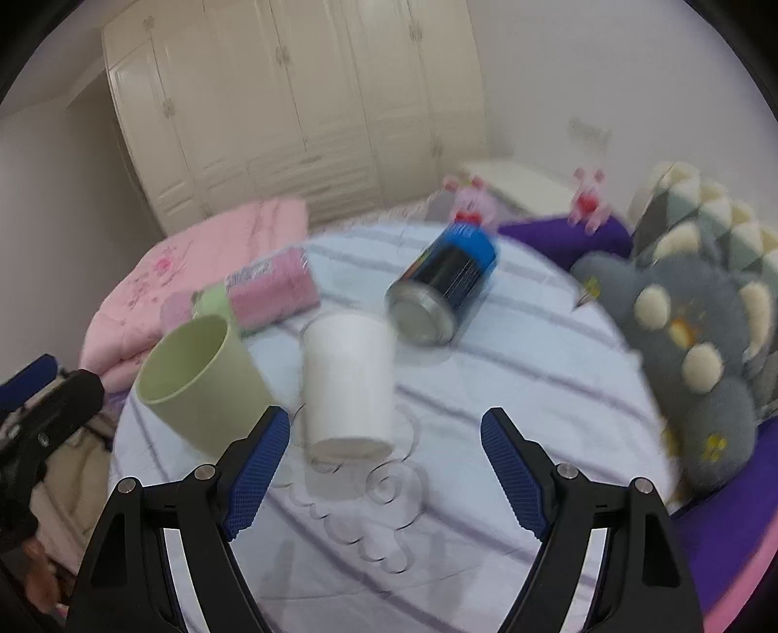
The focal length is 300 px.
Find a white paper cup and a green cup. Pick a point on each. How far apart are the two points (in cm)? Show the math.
White paper cup: pixel (349, 345), depth: about 18.8 cm
Green cup: pixel (201, 381), depth: about 13.3 cm
Offset in the image plane: about 7.5 cm
Depth offset = 18.8 - 13.3 = 5.5 cm
Straight-line distance = sqrt(offset in the image plane^2 + depth offset^2) = sqrt(7.5^2 + 5.5^2) = 9.3 cm
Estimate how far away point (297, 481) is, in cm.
18.7
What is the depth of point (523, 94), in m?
1.071
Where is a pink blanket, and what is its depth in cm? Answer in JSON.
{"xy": [212, 249], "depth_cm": 99.1}
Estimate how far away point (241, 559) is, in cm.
14.4
